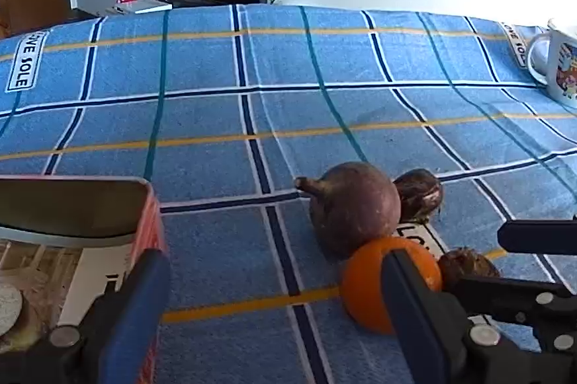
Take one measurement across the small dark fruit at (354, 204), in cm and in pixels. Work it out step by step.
Physical size ~ 4.6 cm
Edge pixels: (312, 221), (395, 188)
Apparent size = sqrt((395 - 312)**2 + (221 - 188)**2) = 89 px
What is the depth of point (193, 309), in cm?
18.0
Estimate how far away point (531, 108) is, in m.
0.388
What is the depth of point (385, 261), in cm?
10.9
